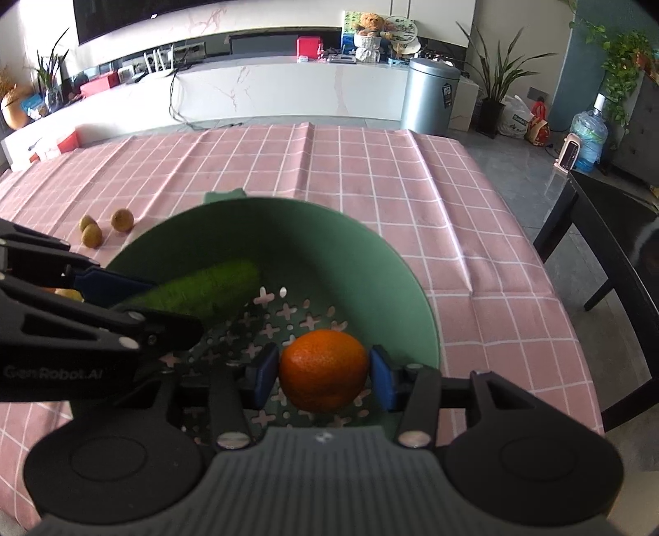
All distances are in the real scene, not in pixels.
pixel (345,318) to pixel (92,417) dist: 0.19 m.
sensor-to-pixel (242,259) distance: 0.22 m.
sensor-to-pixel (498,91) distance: 1.37 m.
